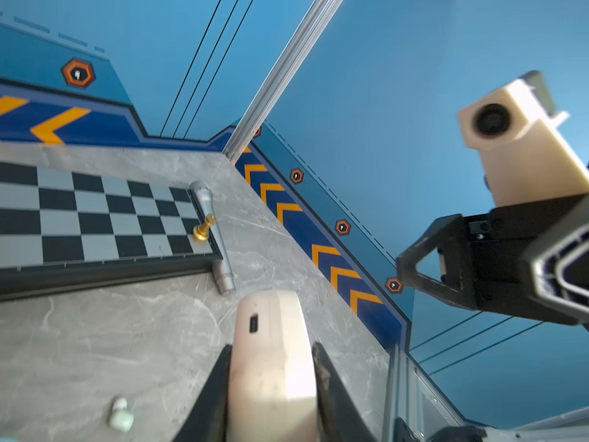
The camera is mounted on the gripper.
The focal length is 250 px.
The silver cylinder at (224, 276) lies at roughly 0.413 m from the camera.
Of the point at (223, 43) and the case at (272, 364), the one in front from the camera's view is the case at (272, 364).
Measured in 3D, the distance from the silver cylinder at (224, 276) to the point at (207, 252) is 0.049 m.
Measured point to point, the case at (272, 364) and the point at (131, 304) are 0.322 m apart.
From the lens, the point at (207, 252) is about 0.405 m away.
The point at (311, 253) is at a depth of 0.775 m.
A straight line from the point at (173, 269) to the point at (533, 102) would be 0.408 m long.
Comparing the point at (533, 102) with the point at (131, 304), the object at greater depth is the point at (131, 304).
